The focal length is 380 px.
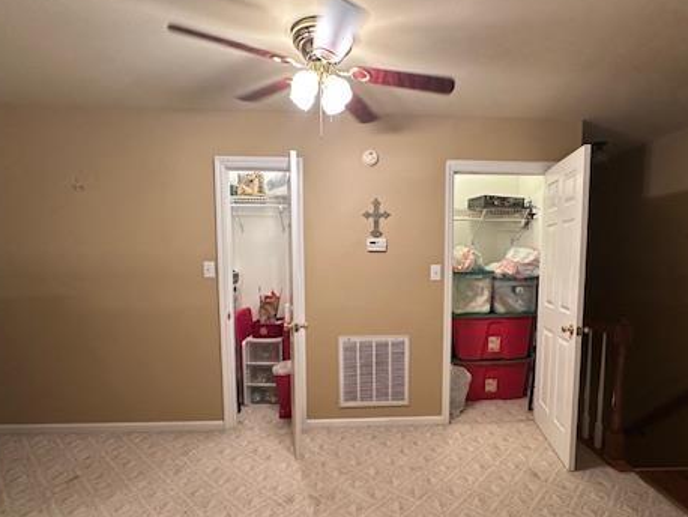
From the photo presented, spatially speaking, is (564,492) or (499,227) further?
(499,227)

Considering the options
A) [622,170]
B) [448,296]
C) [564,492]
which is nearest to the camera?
[564,492]

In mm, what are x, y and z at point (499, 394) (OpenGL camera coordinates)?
(1390, -1210, -3085)

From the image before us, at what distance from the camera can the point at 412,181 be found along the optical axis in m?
2.73

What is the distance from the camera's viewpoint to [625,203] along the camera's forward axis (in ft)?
11.3

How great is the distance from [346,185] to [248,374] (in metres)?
1.87

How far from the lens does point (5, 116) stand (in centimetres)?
289

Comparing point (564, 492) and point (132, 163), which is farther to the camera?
point (132, 163)

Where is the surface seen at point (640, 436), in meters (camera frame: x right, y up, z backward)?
(2.67, -1.60, -2.94)

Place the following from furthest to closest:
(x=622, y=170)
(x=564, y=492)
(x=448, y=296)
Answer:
(x=622, y=170)
(x=448, y=296)
(x=564, y=492)

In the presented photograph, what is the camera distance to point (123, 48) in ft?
6.73

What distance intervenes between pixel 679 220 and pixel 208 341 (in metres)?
3.79

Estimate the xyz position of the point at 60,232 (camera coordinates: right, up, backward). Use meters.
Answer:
(-1.92, 0.16, -2.90)

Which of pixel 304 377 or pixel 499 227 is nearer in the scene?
pixel 304 377

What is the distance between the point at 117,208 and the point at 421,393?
2546 mm

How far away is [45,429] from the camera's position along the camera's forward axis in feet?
9.52

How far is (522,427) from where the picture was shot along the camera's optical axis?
102 inches

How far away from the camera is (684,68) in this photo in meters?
1.85

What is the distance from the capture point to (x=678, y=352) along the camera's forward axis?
8.65ft

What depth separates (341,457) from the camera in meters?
2.34

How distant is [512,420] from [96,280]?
10.6ft

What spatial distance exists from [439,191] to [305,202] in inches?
38.0

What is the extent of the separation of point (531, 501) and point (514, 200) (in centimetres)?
243
